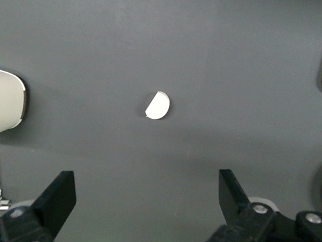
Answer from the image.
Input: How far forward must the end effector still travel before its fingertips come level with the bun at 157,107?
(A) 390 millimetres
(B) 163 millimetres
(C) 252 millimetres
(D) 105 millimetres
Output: A
